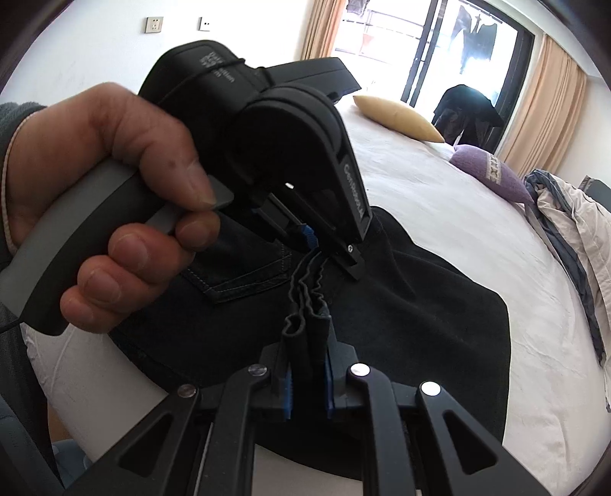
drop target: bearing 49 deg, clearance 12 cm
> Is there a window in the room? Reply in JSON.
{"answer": "yes"}
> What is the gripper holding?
black fabric
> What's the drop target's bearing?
49 deg
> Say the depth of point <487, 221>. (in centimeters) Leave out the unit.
46.2
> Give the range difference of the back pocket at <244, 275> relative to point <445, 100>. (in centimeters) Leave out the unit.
-119.6
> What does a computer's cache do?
It keeps frequently used data close at hand so it can be accessed faster.
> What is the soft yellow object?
a pillow
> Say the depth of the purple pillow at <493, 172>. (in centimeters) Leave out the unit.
68.9
